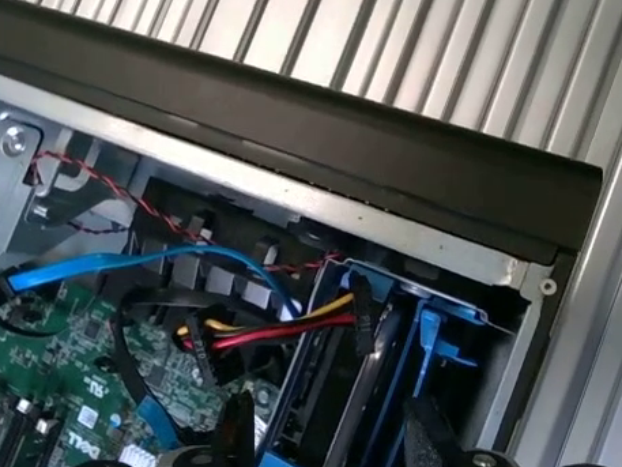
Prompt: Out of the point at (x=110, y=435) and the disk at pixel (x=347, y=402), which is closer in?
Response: The disk at pixel (x=347, y=402)

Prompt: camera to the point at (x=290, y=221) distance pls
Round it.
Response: 22 cm

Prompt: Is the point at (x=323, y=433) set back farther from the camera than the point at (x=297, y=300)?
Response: No

